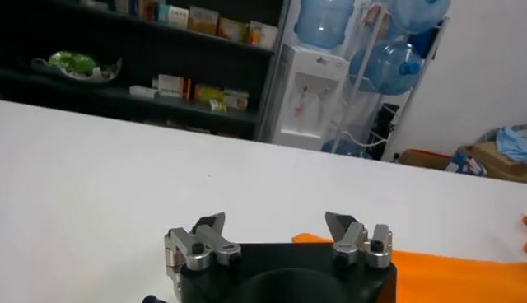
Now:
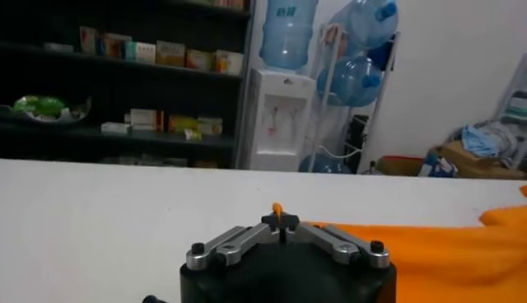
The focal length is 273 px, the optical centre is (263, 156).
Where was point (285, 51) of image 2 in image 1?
[321, 28]
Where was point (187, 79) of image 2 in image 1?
[217, 49]
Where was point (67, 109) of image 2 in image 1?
[98, 69]
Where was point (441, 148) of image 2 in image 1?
[472, 148]
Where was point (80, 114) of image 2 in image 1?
[110, 75]
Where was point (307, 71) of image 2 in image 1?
[342, 51]
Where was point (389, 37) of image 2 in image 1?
[436, 22]
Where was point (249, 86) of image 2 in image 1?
[280, 62]
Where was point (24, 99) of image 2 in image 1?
[58, 54]
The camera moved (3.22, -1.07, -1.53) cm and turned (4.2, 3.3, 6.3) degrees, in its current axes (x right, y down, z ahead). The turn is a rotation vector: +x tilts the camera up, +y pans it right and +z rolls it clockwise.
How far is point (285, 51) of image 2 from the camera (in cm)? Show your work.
In image 1: (321, 28)
Lens distortion: small
With the camera's turn undone = (321, 28) rotated by (-4.2, -3.3, -6.3) degrees = (291, 48)
Shift in x = 291 - 285 = 6 px, too small to triangulate
Estimated depth: about 139.6 cm
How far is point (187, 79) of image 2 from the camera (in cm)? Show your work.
In image 1: (217, 49)
Lens distortion: small
With the camera's turn undone = (217, 49) rotated by (-4.2, -3.3, -6.3) degrees = (192, 77)
Shift in x = 192 - 187 = 5 px, too small to triangulate
Estimated depth: about 158.8 cm
